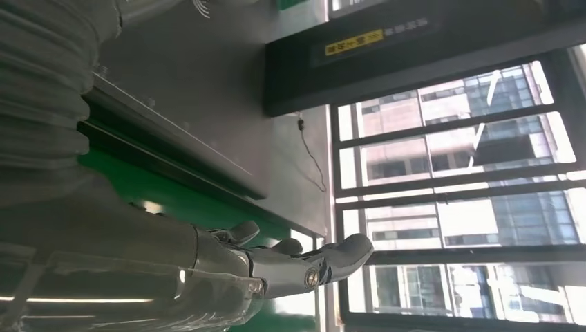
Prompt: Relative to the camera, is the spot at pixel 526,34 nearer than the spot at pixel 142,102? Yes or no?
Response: No.

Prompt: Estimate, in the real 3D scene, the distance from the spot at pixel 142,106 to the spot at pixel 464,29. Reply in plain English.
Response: roughly 38.0cm

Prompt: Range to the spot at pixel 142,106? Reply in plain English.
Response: It's about 27.0cm away.

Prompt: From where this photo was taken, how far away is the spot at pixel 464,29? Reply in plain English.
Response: Roughly 36.5cm.

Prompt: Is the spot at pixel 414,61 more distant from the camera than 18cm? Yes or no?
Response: Yes.

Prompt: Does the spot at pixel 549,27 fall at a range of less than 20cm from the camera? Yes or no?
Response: No.

